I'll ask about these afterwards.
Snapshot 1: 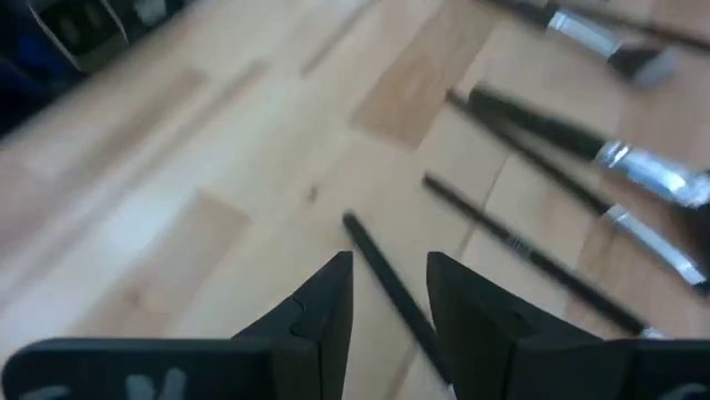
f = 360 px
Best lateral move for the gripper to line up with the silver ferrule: right.
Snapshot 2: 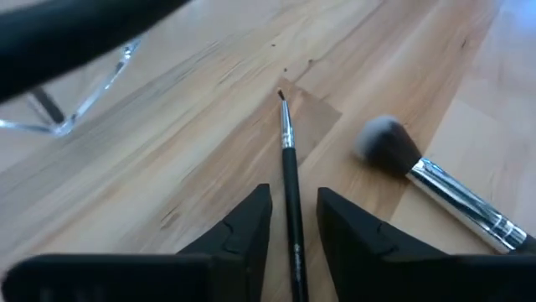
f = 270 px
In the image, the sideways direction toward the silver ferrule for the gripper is right.
